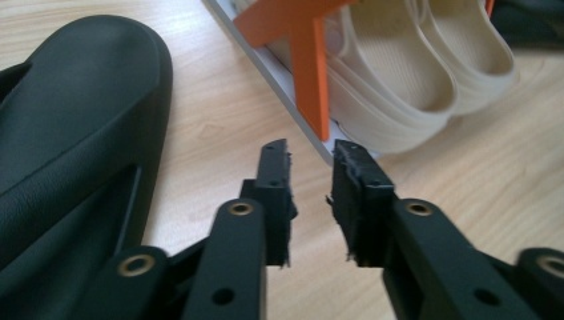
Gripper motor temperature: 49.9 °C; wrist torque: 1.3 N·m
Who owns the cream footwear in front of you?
I can't tell from the photo who owns it.

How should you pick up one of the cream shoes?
Grip its rim gently.

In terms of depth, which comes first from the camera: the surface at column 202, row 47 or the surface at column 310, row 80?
The surface at column 310, row 80

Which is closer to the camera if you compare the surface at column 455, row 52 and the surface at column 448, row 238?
The surface at column 448, row 238

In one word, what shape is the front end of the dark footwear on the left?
Rounded

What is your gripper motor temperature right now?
My gripper motor temperature is 49.9 °C.

